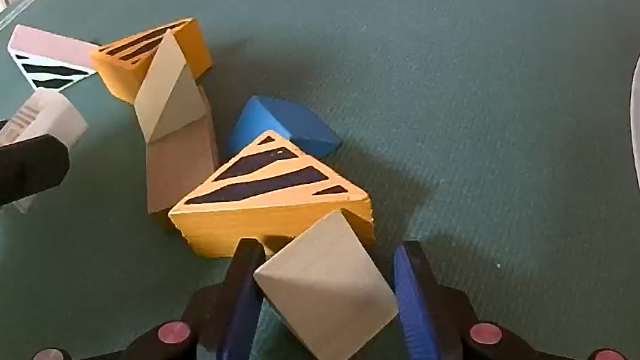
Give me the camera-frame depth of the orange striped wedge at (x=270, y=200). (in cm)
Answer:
11.7 centimeters or so.
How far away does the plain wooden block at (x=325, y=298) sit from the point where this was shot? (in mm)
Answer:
Close to 110 millimeters.
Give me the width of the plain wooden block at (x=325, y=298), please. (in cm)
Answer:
Somewhere near 2.9 centimeters.
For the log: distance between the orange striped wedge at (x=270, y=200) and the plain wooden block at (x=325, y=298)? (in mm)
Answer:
Straight line: 30 millimeters.
